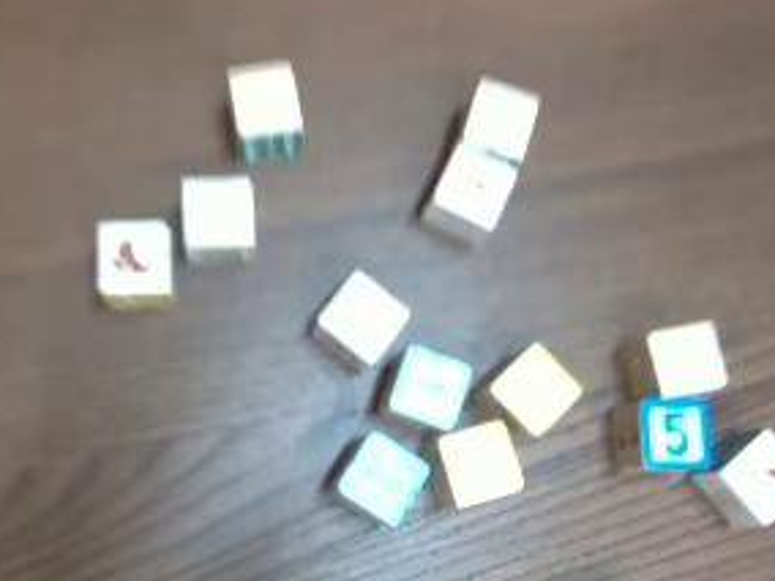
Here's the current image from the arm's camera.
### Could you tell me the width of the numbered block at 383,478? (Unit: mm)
30

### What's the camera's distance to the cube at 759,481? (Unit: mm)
382

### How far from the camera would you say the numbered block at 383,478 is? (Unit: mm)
369

